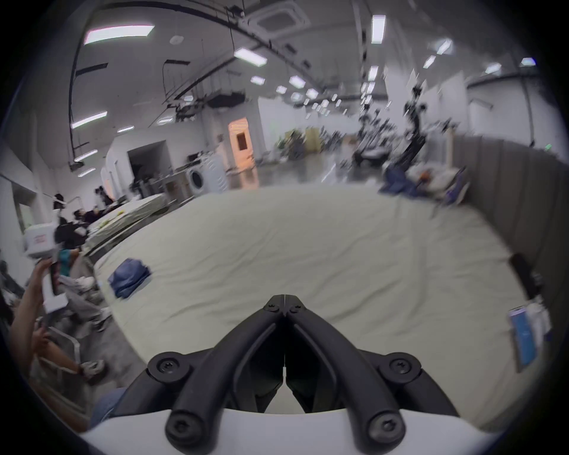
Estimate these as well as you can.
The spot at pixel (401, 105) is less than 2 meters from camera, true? nope
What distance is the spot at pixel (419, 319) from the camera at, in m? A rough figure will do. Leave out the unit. 0.22
